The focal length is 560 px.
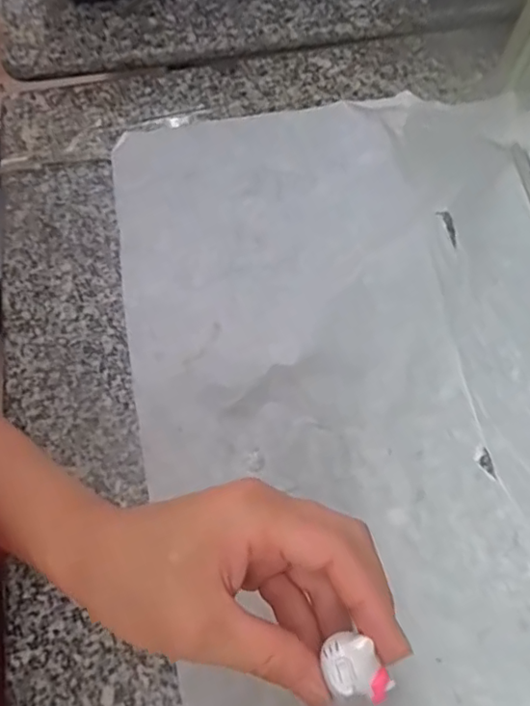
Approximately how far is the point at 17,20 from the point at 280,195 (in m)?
0.288

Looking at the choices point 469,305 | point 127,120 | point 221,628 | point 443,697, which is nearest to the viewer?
point 221,628

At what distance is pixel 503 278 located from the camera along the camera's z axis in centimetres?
39.4

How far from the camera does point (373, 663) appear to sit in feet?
0.663

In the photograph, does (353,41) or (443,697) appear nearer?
(443,697)

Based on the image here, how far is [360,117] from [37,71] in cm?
27.2

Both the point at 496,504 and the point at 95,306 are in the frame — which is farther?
the point at 95,306

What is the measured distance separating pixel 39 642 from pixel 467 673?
24.0 centimetres

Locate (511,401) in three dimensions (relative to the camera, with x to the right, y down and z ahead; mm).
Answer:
(158, 31, 366)

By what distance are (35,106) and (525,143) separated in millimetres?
382

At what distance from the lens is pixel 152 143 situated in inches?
17.57

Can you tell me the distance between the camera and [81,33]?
1.583 ft

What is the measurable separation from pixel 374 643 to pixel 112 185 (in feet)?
1.188

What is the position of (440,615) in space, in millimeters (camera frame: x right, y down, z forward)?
(100, 150, 320)

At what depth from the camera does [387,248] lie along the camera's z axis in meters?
0.386

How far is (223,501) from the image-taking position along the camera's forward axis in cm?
21.0

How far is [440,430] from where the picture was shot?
1.182ft

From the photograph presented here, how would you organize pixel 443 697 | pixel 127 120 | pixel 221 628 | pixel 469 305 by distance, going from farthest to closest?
pixel 127 120 → pixel 469 305 → pixel 443 697 → pixel 221 628

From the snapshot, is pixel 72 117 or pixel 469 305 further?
pixel 72 117

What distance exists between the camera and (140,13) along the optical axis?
48.4 centimetres

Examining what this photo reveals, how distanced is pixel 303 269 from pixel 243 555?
0.234 m

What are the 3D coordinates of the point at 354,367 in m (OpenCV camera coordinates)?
(0.058, 0.010, 0.367)

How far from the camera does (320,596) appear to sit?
233 millimetres
